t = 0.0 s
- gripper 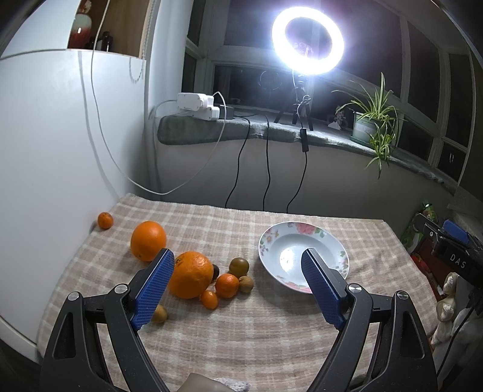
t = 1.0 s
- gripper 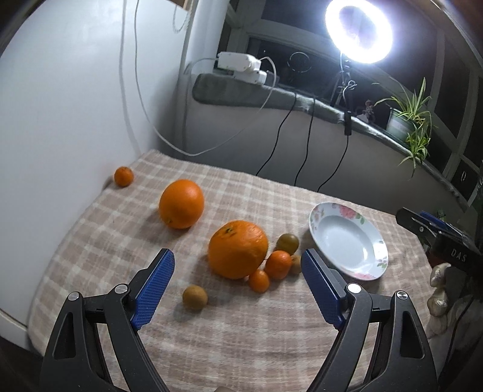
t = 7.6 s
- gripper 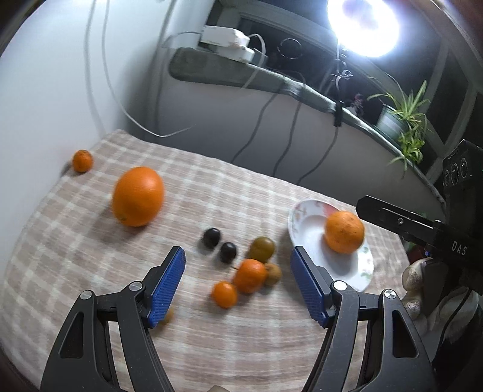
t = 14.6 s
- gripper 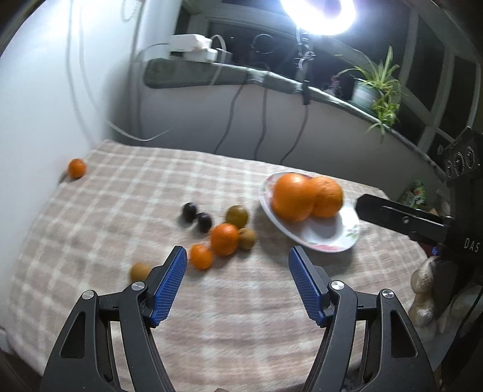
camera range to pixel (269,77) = 40 centimetres
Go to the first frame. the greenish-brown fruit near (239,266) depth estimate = 29 centimetres
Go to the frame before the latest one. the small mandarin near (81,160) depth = 21 centimetres
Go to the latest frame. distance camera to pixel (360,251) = 26 centimetres
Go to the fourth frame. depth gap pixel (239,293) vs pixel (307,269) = 10 centimetres
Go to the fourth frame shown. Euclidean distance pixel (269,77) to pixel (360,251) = 45 centimetres
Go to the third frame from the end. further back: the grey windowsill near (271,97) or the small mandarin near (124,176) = the grey windowsill
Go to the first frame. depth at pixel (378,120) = 45 centimetres
